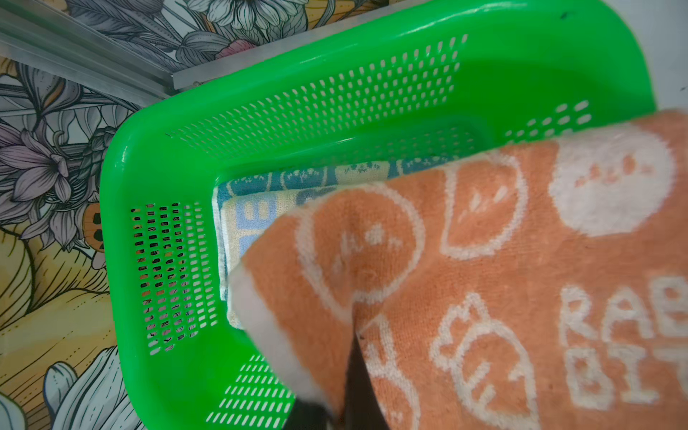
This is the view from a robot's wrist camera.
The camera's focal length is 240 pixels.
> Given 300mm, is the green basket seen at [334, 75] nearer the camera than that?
yep
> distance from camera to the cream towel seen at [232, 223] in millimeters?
approx. 234mm
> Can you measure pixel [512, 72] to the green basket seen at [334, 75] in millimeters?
approx. 118mm
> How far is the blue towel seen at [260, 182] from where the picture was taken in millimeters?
approx. 248mm
